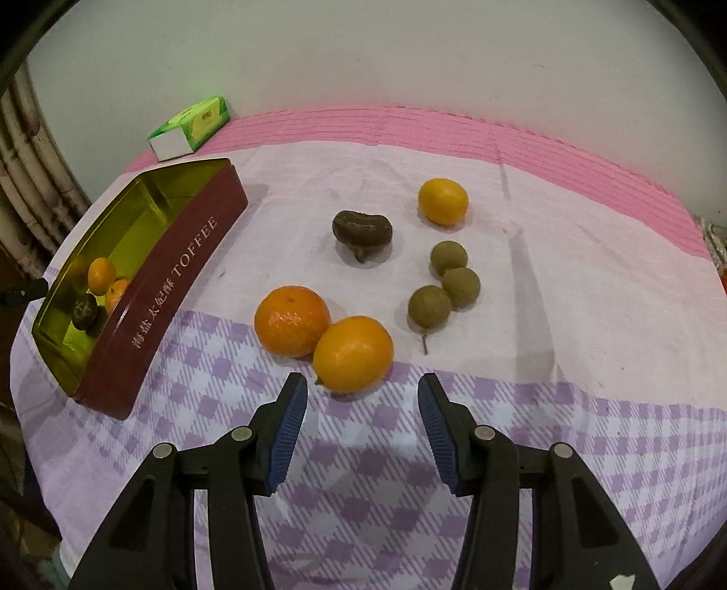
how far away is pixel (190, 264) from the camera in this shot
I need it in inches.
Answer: 7.4 in.
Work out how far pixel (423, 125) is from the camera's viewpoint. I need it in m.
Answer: 0.317 m.
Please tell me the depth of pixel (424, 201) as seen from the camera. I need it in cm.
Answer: 19.7 cm.
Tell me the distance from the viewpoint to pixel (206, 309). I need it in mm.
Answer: 180 mm.
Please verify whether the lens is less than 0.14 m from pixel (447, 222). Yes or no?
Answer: No.
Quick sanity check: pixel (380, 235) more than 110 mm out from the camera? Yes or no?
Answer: Yes.
